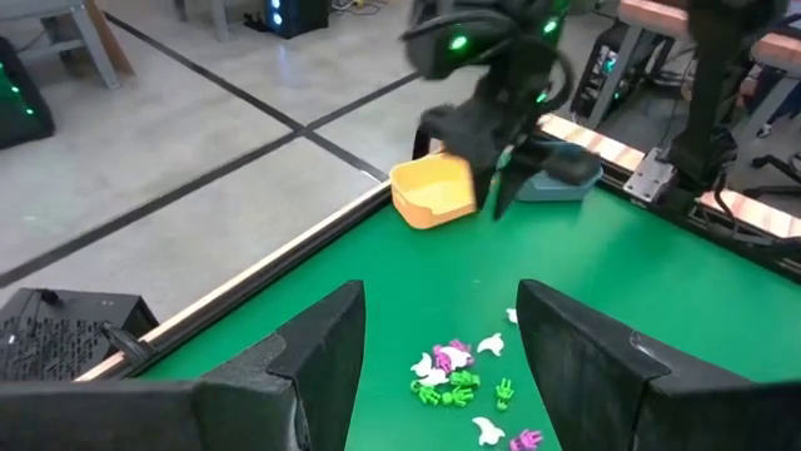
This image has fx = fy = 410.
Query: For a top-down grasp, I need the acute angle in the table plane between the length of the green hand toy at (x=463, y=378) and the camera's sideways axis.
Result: 1 degree
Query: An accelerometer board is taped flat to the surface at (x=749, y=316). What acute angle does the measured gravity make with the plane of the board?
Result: 90 degrees
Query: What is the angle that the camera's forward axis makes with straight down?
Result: 45 degrees
